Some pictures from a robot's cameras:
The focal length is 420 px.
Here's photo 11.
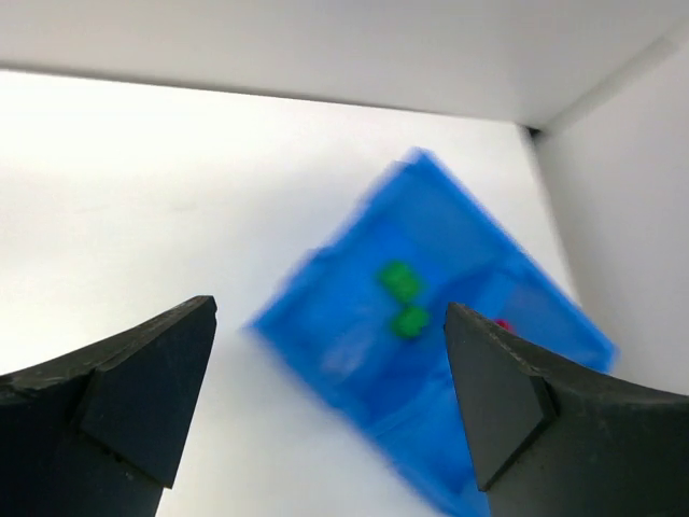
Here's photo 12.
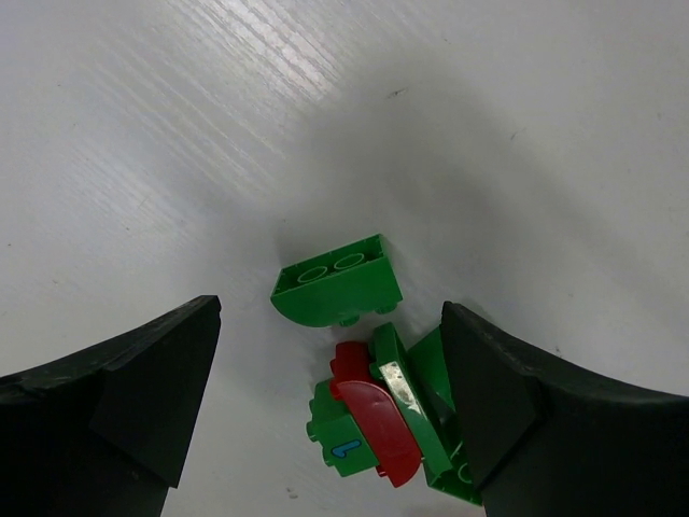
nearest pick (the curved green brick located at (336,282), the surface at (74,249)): the curved green brick located at (336,282)
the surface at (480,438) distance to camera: 10.5 cm
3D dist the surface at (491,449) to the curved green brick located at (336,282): 7.9 cm
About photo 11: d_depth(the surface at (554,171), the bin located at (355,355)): 21.7 cm
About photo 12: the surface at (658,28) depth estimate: 15.8 cm
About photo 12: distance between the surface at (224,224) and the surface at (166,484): 10.4 cm
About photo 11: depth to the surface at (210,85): 47.8 cm
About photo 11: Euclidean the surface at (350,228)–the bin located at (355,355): 14.1 cm
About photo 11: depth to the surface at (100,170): 40.2 cm
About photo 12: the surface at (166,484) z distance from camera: 10.9 cm
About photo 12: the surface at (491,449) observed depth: 9.7 cm
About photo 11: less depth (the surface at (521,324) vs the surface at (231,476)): the surface at (231,476)
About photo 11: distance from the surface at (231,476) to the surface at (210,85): 40.8 cm
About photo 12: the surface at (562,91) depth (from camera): 16.5 cm
